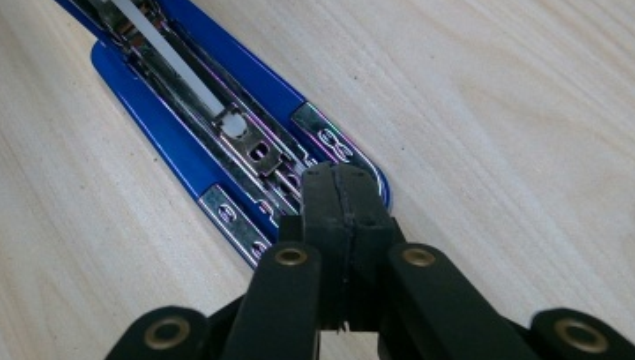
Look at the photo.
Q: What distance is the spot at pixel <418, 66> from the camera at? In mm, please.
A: Looks like 157 mm.
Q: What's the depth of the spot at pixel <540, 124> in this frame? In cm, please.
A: Around 15.0 cm.
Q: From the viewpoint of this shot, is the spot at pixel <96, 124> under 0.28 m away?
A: yes
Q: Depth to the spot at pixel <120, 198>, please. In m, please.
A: Around 0.150 m.
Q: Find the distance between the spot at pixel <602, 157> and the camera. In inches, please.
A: Approximately 5.7 in.
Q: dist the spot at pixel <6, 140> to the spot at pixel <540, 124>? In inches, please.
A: My estimate is 8.6 in.
